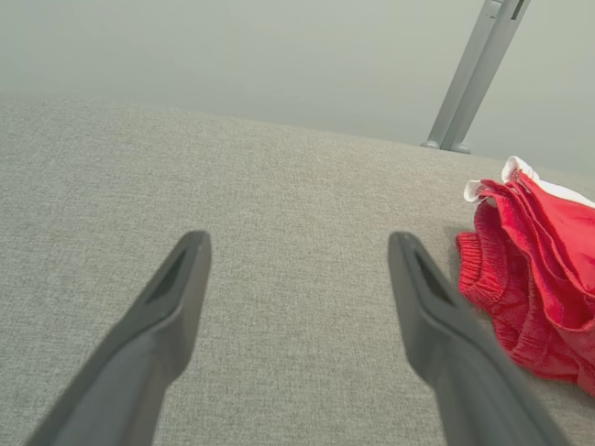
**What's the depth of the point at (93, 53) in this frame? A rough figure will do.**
71 centimeters

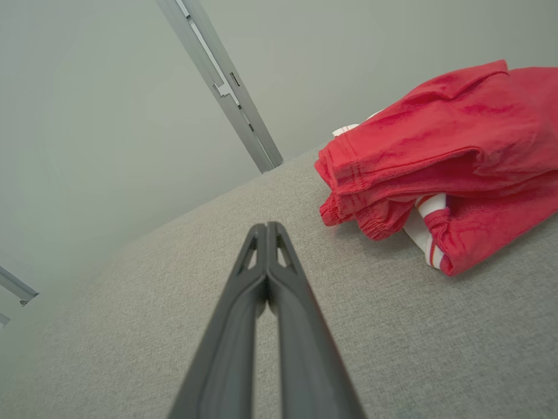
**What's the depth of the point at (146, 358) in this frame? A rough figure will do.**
28 centimeters

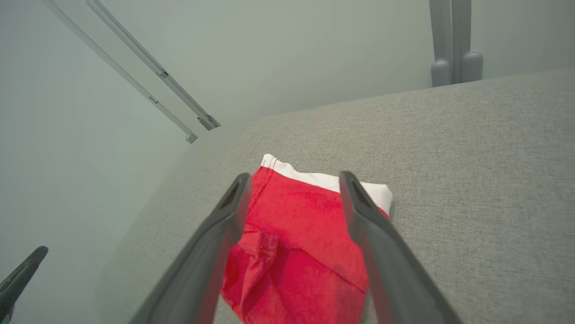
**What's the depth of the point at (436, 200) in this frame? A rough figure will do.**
21 centimeters

